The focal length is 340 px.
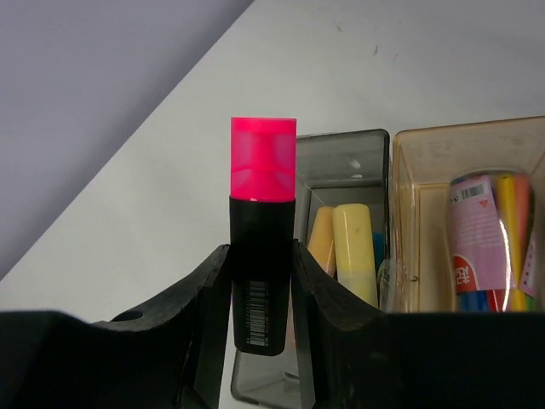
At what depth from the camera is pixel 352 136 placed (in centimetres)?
21.0

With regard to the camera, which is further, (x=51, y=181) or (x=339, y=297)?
(x=51, y=181)

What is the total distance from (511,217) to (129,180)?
36.7cm

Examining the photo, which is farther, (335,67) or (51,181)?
(51,181)

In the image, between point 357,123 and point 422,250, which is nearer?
point 422,250

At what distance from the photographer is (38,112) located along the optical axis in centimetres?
36.1

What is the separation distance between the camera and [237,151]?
0.429 feet

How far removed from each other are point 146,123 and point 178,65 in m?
0.083

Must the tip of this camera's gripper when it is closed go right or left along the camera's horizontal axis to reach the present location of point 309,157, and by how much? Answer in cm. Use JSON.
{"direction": "right", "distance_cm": 3.0}

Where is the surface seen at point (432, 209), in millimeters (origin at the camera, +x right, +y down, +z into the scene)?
(110, 1, 233)

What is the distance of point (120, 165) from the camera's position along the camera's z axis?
1.341 ft

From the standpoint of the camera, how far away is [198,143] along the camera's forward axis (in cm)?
36.2

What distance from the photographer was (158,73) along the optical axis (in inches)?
16.17

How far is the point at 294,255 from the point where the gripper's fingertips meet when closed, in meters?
0.026

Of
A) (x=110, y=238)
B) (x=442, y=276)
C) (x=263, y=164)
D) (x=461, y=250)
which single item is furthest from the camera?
(x=110, y=238)

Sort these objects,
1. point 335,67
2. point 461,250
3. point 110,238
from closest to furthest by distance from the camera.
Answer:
point 461,250
point 335,67
point 110,238

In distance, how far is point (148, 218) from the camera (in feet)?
1.165

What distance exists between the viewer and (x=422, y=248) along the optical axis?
22.7 centimetres

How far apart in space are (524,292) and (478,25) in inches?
8.68

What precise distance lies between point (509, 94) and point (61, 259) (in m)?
0.472

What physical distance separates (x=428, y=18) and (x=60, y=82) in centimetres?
37.1

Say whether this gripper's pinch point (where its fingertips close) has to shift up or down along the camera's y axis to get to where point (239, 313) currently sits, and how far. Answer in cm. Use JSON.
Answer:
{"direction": "down", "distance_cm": 2.6}

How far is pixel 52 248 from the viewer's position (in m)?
0.411

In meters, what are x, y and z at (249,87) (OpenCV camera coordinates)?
(-0.026, -0.127, 0.357)

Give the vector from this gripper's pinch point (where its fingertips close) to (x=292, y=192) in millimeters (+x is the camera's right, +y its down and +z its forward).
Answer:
(13, -25, -12)

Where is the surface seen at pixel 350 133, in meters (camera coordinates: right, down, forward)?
(0.048, -0.046, 0.211)

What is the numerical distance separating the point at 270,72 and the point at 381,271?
0.240 meters
